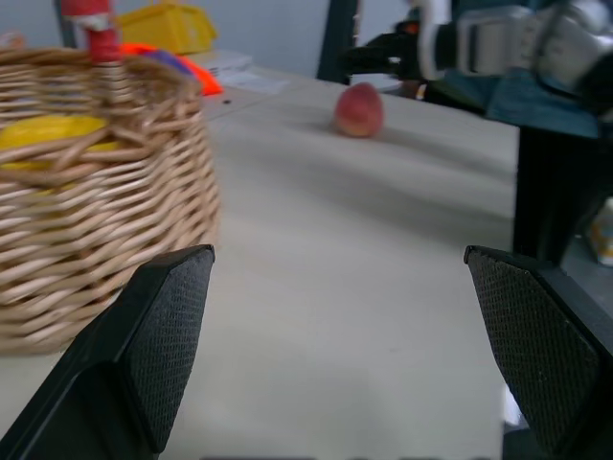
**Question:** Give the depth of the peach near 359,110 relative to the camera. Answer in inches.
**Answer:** Roughly 19.2 inches

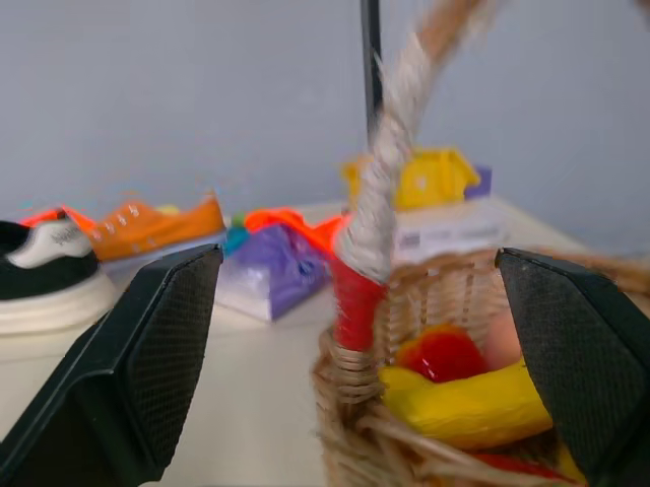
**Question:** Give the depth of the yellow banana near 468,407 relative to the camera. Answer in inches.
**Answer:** Roughly 6.9 inches

